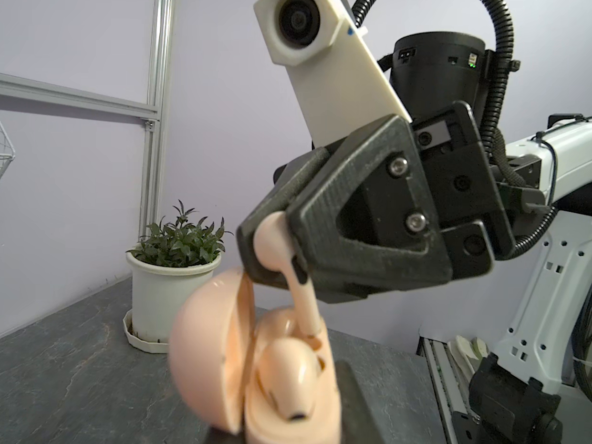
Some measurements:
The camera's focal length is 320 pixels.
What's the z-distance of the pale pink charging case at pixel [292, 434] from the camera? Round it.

Approximately 6 cm

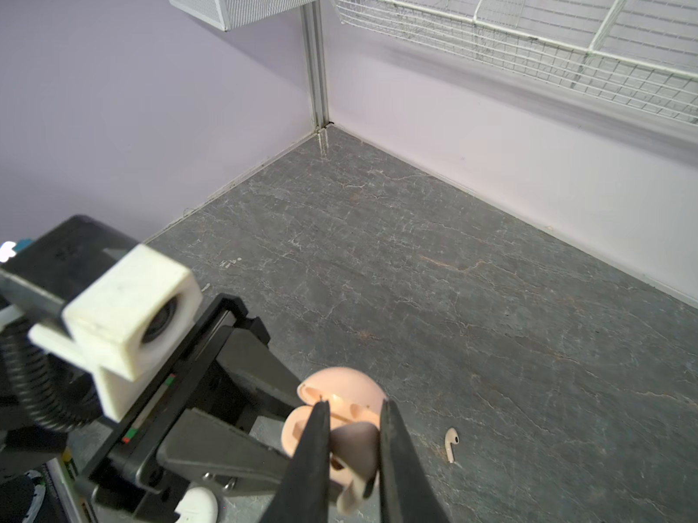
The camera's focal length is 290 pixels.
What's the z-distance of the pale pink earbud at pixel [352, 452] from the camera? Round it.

Approximately 9 cm

